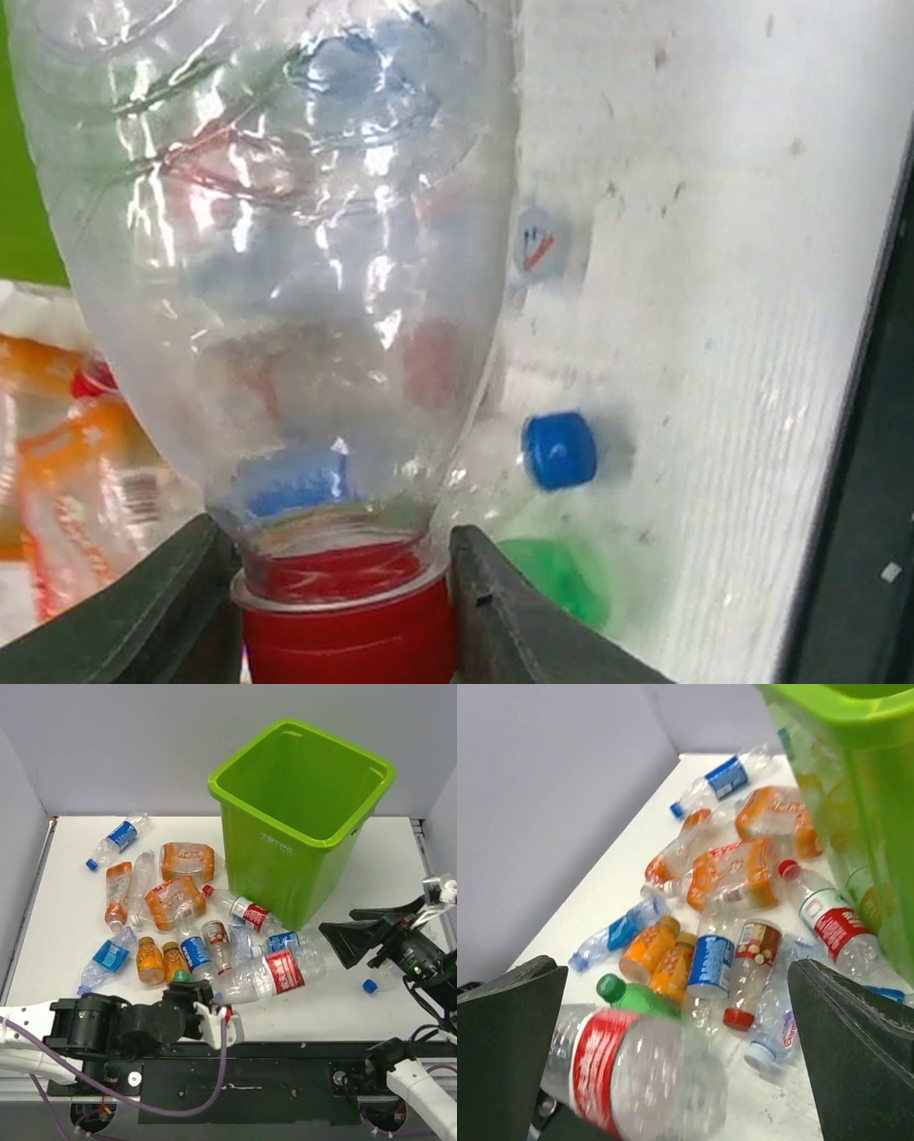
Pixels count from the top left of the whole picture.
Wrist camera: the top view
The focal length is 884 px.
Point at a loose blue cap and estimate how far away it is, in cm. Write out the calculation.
Position in the image: (559, 450)
Edges: (555, 414), (566, 486)
Span in the image = √((566 - 555)² + (486 - 414)²) = 73 px
Actual span ≈ 2.8 cm
Distance = focal length · actual span / span in the image = 884 · 2.8 / 73 = 33.9 cm
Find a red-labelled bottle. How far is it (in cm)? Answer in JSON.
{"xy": [269, 243], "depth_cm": 13.2}
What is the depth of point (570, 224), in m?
0.380
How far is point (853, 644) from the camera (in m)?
0.308
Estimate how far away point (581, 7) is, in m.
0.382
